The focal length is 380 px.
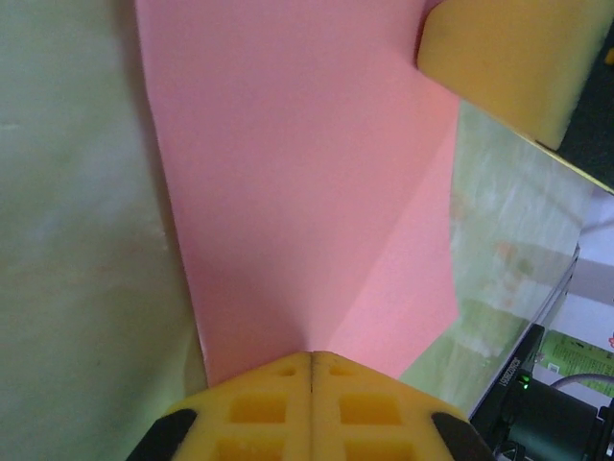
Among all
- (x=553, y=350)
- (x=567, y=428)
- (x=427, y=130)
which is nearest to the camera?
(x=427, y=130)

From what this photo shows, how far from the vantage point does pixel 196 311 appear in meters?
0.07

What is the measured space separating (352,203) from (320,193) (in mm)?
13

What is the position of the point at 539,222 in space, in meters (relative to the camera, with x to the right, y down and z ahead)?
(0.167, -0.006, 0.269)

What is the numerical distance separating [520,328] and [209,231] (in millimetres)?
359

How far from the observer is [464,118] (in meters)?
0.13

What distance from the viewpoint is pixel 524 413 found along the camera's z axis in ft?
1.00

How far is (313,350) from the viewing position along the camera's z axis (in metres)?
0.10

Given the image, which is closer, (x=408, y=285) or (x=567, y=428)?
(x=408, y=285)

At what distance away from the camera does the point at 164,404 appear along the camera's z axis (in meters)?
0.07

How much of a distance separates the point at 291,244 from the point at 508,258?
0.20m

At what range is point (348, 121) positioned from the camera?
8.2 centimetres

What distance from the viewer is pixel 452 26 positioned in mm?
81

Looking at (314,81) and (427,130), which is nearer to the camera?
(314,81)

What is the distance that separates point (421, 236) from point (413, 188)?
0.02 m

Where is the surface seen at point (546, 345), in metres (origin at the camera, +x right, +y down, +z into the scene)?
(0.306, 0.147, 0.477)

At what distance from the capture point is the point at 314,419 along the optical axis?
0.06 meters

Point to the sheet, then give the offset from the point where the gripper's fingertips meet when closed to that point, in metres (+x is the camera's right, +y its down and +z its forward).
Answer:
(289, 173), offset (-0.005, -0.041, -0.022)
